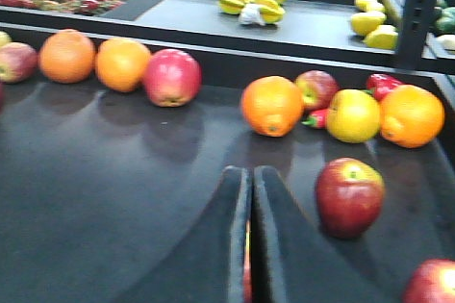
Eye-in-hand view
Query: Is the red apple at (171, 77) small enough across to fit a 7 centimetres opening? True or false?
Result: false
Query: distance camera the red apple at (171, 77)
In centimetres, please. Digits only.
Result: 77.4
